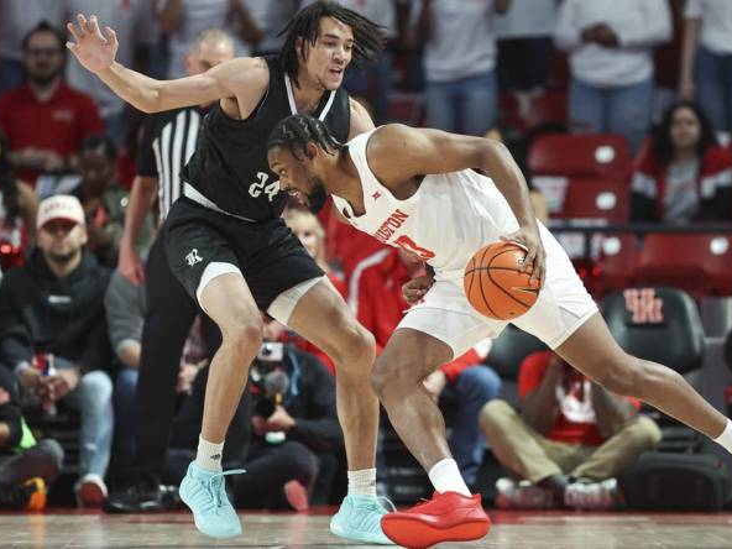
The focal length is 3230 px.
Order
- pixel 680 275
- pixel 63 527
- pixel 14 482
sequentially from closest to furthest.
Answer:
1. pixel 63 527
2. pixel 14 482
3. pixel 680 275

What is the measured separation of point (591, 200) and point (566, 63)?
12.3ft

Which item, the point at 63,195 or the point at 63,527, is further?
the point at 63,195

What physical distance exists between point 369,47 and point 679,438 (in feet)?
17.8

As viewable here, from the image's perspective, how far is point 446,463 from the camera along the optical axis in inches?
380

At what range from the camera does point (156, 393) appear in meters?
13.5

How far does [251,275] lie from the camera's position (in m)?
11.4

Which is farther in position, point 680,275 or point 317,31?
point 680,275

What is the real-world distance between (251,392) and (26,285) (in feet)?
5.20

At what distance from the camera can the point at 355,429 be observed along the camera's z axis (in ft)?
37.2

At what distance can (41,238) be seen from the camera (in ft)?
53.7

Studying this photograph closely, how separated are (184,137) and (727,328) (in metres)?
5.37

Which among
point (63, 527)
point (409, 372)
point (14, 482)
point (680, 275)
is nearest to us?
point (409, 372)

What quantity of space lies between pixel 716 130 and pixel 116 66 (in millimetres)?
10730

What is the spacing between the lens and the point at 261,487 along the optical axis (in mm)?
15041

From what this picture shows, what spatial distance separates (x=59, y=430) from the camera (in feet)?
52.7

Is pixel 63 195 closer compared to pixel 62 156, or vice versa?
pixel 63 195

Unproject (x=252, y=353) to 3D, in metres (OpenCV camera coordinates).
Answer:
(-0.38, 0.26, 10.79)

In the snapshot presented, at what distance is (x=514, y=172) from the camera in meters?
9.68

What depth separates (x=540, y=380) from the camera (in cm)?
1600

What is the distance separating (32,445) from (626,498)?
2812 mm

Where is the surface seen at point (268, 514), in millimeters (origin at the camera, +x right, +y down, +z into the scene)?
(-416, 1030, 13853)

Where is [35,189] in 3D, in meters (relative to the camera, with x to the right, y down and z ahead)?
(-1.97, -0.51, 19.31)
